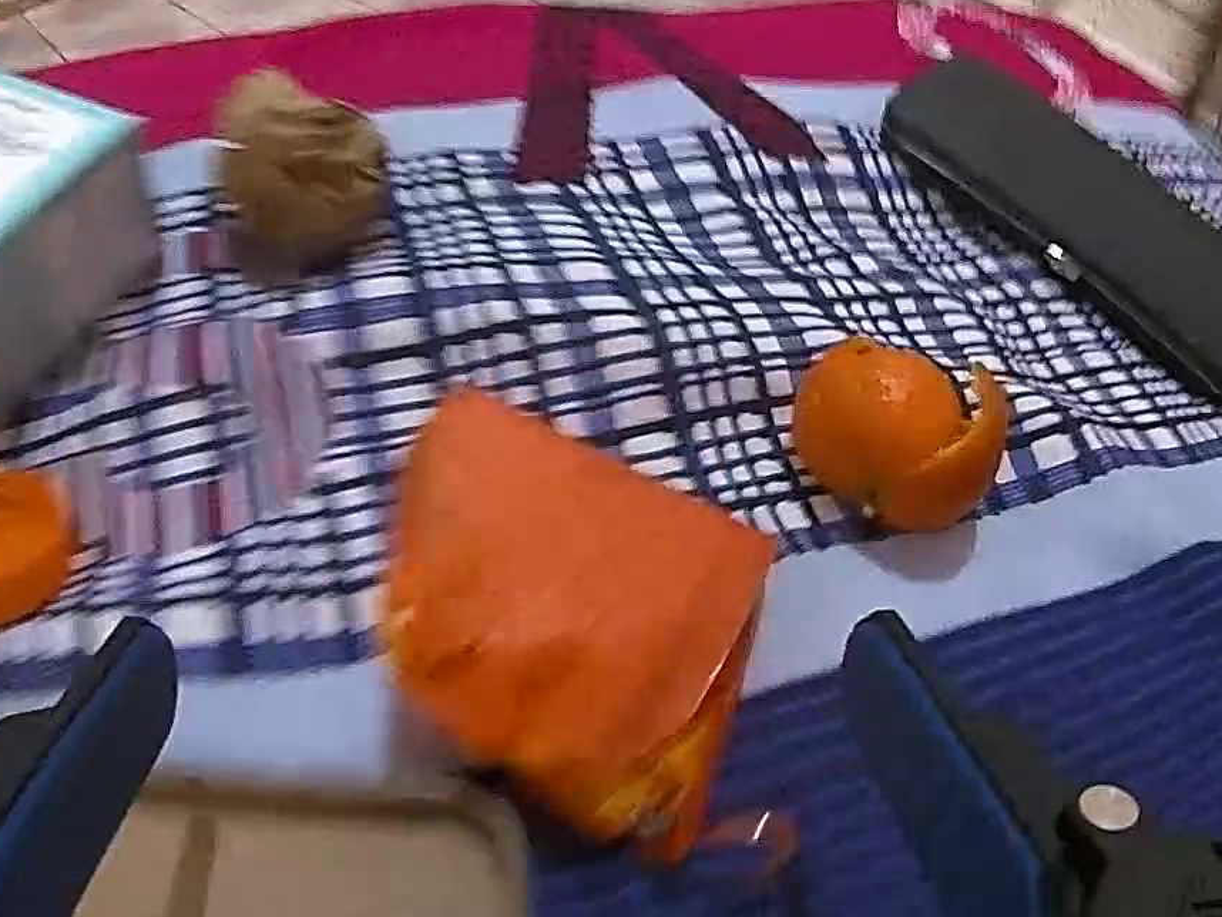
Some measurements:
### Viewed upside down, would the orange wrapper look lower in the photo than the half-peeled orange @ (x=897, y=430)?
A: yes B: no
B

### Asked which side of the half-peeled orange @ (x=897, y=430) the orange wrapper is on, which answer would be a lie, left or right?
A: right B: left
A

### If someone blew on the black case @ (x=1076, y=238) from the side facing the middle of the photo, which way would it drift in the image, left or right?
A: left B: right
B

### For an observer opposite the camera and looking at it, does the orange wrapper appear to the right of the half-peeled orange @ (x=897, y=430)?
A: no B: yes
B

